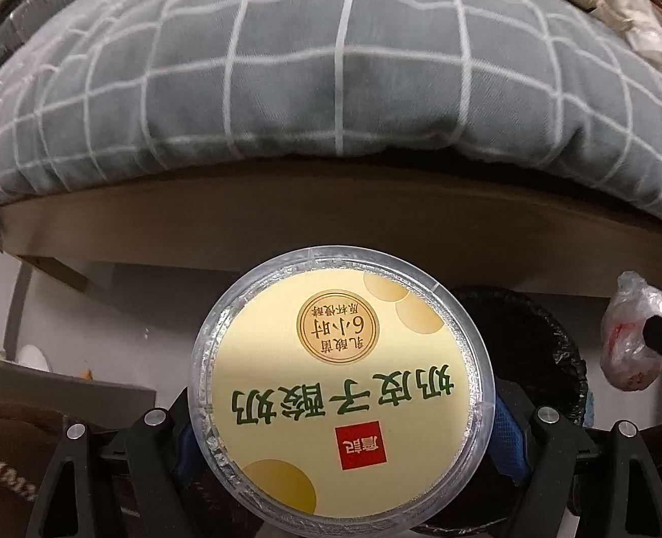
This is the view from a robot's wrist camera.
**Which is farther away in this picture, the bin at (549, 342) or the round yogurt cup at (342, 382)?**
the bin

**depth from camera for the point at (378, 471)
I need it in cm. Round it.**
7 centimetres

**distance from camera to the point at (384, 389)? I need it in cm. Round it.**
8 centimetres

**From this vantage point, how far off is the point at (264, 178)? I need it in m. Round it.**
0.18 metres

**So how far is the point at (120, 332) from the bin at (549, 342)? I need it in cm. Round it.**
81 centimetres

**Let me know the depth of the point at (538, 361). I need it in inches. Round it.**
12 inches

